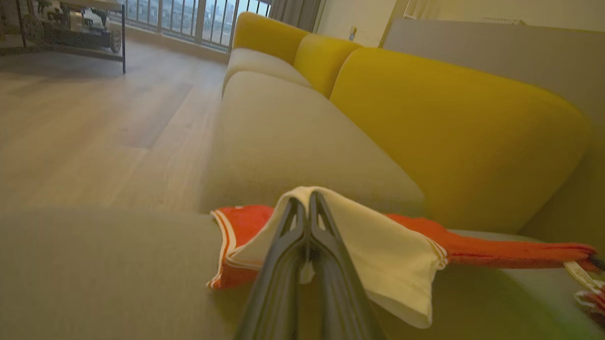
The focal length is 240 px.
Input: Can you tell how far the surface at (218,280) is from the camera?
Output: Roughly 0.218 m from the viewpoint.
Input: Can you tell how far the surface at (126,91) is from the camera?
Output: Roughly 1.494 m from the viewpoint.
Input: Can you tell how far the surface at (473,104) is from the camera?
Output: Roughly 0.630 m from the viewpoint.
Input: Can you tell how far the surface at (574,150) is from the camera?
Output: Roughly 0.553 m from the viewpoint.
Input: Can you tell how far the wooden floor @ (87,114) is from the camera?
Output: Roughly 1.136 m from the viewpoint.
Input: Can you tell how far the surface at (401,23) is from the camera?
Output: Roughly 1.502 m from the viewpoint.
